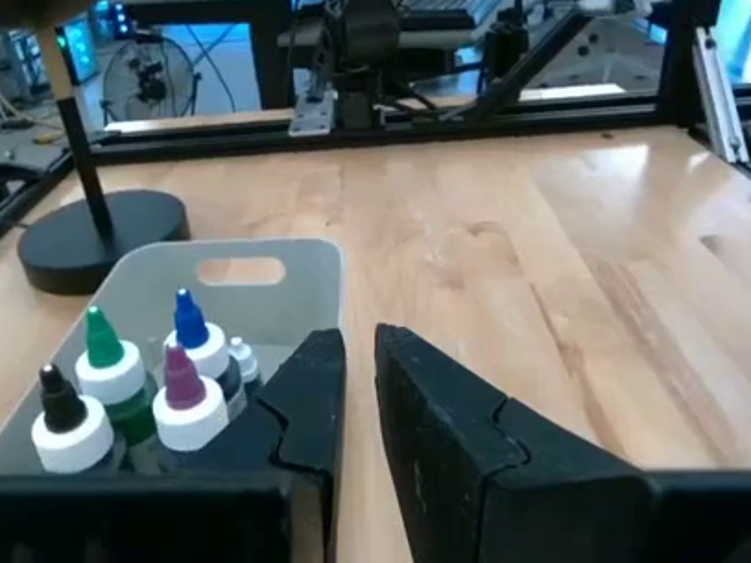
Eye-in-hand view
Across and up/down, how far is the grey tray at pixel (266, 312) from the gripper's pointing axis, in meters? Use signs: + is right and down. -0.032, 0.126
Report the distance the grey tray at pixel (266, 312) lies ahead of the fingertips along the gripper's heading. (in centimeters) 25.8
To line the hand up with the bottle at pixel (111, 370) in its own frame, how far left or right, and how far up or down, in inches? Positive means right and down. -3.5, 3.3
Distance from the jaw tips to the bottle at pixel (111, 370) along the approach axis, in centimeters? 12.0
